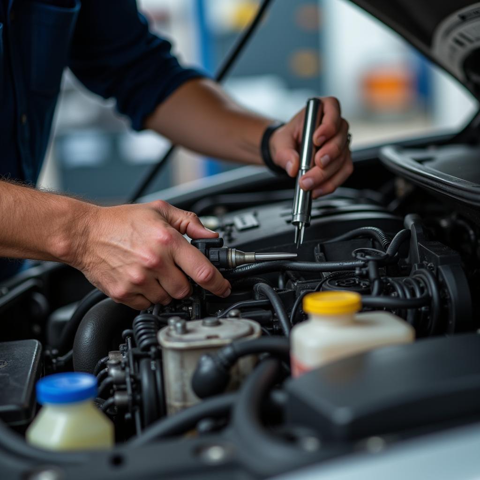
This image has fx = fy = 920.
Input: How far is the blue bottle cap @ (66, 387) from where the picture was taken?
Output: 831 millimeters.
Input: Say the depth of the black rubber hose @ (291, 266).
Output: 1150 millimeters.
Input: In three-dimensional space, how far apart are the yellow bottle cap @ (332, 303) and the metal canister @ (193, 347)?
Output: 162 millimeters.
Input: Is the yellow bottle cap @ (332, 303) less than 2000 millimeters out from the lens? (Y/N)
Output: Y.
